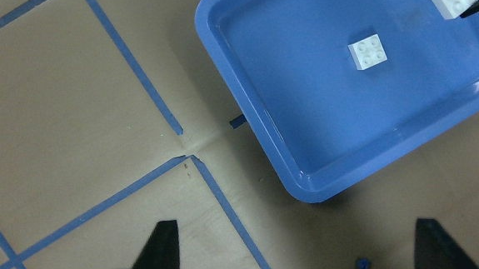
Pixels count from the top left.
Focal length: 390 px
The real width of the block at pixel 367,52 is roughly 3.6 cm.
